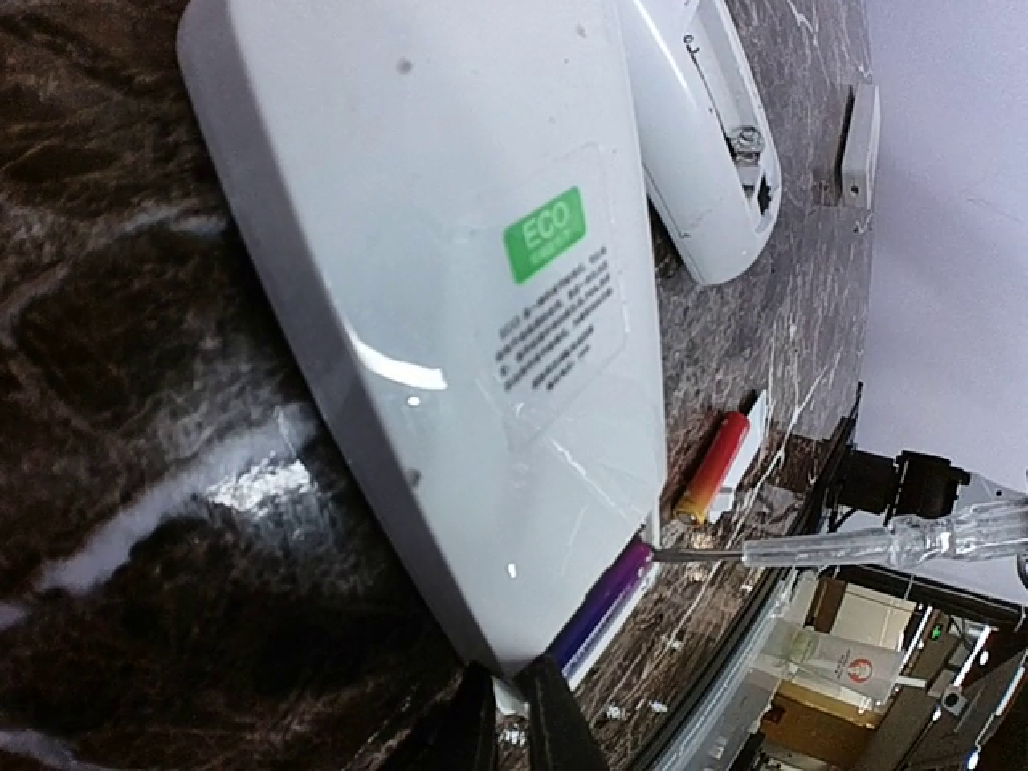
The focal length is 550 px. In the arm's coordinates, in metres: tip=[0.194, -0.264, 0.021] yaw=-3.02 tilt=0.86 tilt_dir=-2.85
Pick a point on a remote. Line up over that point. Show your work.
Remote: pixel (468, 307)
Going straight down, the gripper lands at: (472, 655)
Offset right in the image ≈ -0.017 m
Offset up in the image ≈ 0.071 m
Image right, in the arm's axes = (cos(yaw), sin(yaw)) = (cos(-3.02), sin(-3.02)) = (-0.993, -0.121)
Image up, in the arm's axes = (-sin(yaw), cos(yaw)) = (0.121, -0.993)
Move = offset right * image right + offset up * image up = -0.017 * (-0.993, -0.121) + 0.071 * (0.121, -0.993) = (0.025, -0.068) m
New position = tip + move = (0.194, -0.264) + (0.025, -0.068) = (0.219, -0.332) m
Length of the move = sqrt(0.025^2 + (-0.068)^2) = 0.072 m
Lined up before moving (within 0.02 m)? 0.072 >= 0.02, so no
